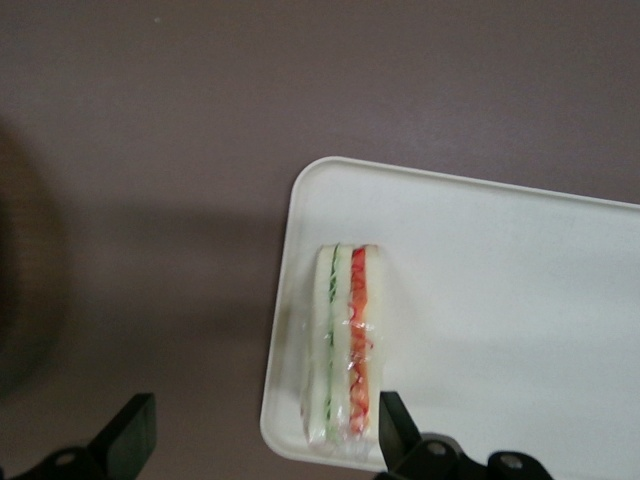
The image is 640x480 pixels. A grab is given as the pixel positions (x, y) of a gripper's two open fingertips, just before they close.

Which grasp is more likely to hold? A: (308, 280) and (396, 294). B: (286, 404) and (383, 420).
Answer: B

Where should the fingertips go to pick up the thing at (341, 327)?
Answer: [[280, 370], [406, 399]]

